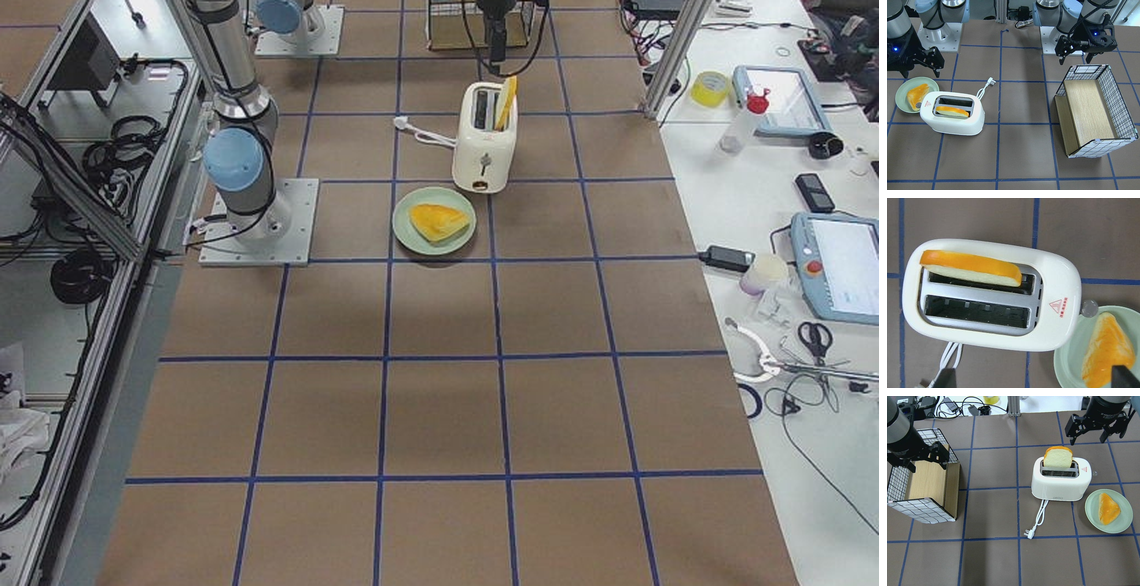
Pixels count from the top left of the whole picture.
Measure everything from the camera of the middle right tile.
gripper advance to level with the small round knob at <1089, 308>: 17.4 cm
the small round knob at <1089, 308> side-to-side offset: right by 8.7 cm
